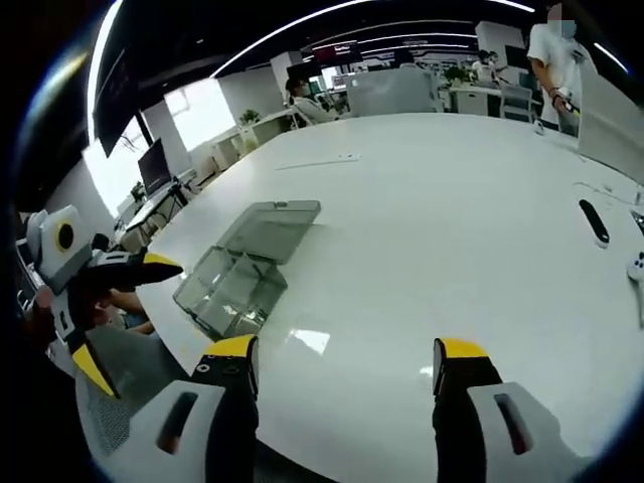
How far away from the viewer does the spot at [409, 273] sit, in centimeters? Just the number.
24.0

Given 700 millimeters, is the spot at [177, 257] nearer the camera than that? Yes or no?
Yes.

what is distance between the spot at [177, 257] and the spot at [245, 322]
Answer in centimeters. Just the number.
40.0

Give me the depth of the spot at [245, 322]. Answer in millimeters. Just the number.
210

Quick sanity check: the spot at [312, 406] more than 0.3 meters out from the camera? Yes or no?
No.

